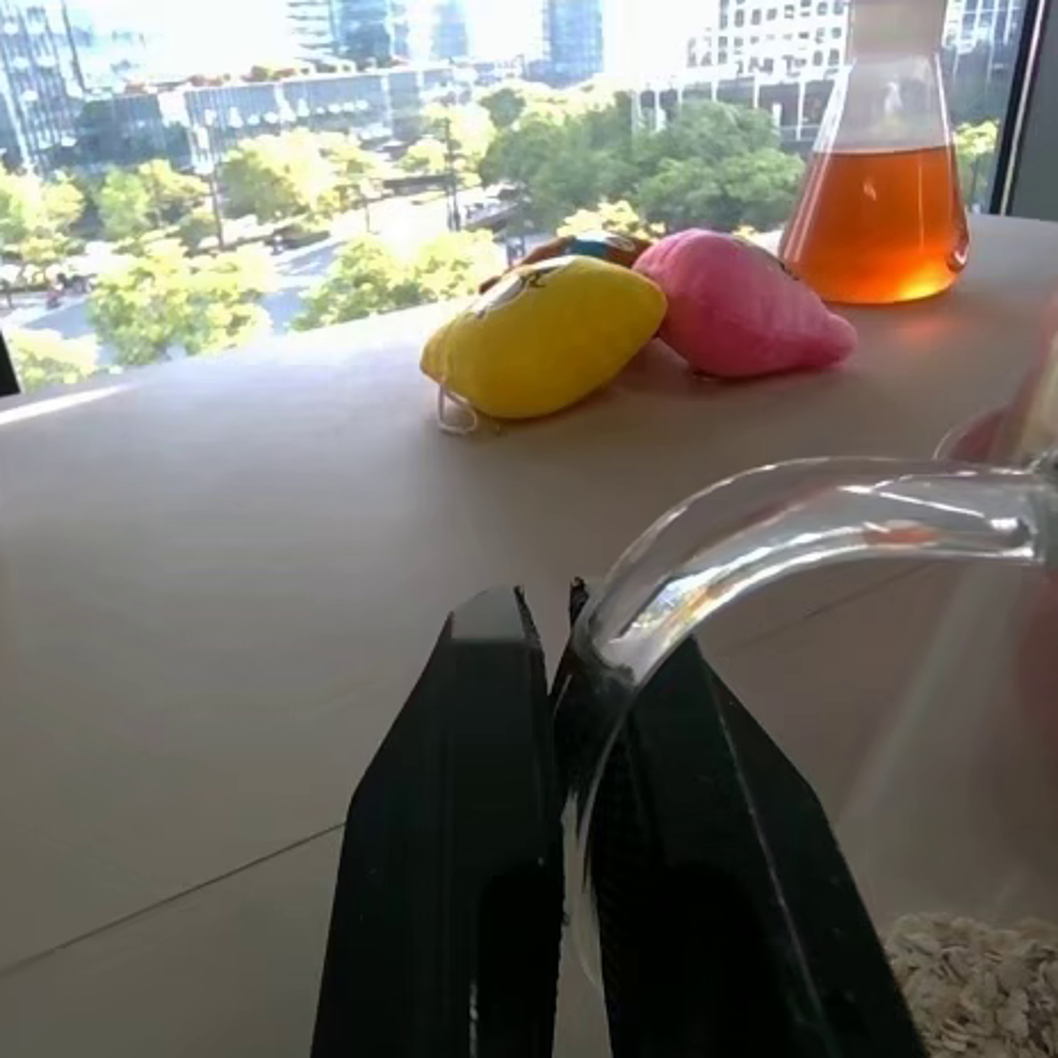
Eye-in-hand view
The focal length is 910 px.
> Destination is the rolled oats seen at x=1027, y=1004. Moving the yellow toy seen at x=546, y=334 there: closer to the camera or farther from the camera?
closer
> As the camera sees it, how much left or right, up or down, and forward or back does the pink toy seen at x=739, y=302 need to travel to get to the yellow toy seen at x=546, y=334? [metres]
left by 0.088m, then down by 0.017m, then back by 0.009m
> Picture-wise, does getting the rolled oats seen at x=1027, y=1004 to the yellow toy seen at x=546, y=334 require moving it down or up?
up
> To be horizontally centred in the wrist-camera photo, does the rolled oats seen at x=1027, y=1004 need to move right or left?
left
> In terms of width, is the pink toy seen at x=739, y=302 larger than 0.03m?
yes
